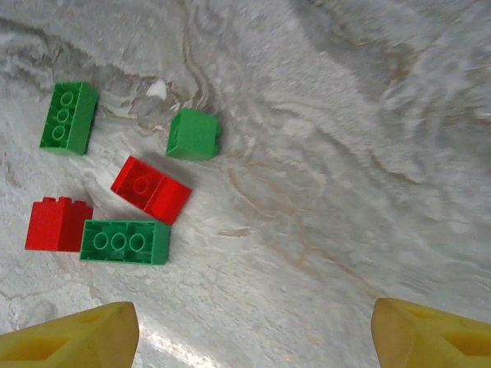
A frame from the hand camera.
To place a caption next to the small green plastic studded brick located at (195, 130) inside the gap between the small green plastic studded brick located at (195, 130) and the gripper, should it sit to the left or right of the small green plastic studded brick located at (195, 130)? Right
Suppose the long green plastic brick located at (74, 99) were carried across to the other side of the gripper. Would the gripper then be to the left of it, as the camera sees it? Yes
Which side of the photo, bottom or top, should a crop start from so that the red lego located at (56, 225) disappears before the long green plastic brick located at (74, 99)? Bottom
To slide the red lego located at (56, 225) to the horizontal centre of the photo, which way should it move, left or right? Right
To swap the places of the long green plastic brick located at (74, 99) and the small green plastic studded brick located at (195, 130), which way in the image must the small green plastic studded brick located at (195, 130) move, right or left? Left
